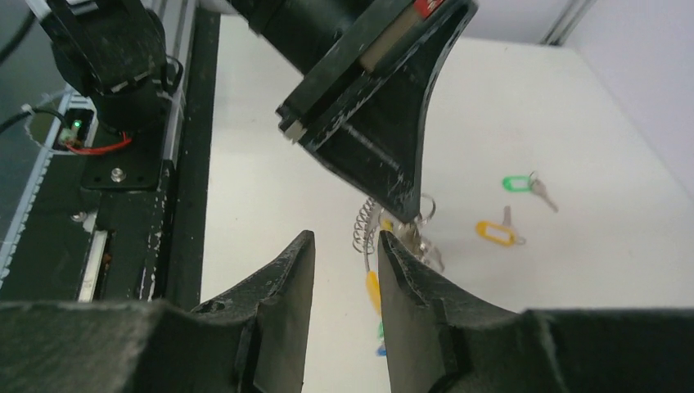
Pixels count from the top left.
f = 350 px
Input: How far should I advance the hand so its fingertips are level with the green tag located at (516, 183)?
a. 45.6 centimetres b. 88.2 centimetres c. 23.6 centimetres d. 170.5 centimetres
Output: c. 23.6 centimetres
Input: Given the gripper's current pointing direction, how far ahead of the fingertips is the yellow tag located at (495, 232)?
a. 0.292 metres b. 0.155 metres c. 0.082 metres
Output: b. 0.155 metres
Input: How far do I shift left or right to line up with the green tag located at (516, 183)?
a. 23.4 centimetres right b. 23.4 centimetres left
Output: a. 23.4 centimetres right
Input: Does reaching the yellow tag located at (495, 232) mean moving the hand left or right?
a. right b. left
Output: a. right
